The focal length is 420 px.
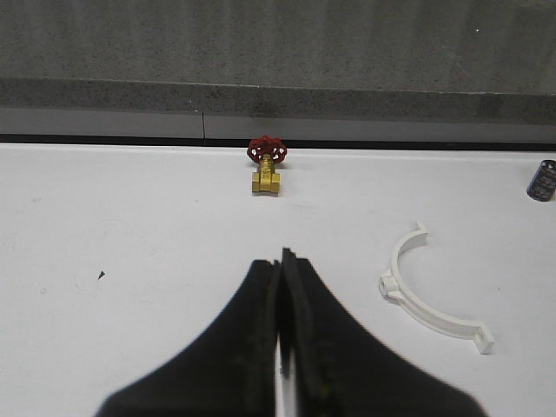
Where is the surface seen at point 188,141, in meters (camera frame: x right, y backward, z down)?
(-0.130, -0.616, -0.069)

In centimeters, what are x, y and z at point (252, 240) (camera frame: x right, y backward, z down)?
(-2.9, -47.4, 5.7)

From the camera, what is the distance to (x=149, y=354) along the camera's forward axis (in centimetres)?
36.4

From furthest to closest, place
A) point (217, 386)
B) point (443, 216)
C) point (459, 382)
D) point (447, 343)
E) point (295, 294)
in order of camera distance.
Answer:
point (443, 216) > point (447, 343) > point (459, 382) > point (295, 294) > point (217, 386)

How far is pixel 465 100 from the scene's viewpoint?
56.1 cm

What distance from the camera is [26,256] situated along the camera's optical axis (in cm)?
43.9

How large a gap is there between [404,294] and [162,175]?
330mm

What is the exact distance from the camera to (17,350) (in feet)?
1.182

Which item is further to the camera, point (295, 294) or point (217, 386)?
point (295, 294)

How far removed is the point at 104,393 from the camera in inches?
13.26

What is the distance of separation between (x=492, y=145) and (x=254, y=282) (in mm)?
625

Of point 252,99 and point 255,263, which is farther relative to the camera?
point 252,99

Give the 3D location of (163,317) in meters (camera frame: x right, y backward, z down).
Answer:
(-0.105, -0.392, 0.117)

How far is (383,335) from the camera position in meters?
0.389

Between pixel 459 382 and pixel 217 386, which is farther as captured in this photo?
pixel 459 382

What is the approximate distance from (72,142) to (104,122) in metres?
0.056

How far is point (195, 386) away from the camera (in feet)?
0.202

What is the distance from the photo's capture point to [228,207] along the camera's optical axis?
513 mm

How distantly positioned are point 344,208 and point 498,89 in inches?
10.22

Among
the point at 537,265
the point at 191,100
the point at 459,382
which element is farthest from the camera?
the point at 191,100

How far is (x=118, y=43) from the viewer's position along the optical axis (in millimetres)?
624

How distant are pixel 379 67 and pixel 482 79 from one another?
13.9 centimetres

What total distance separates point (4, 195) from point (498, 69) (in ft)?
2.203
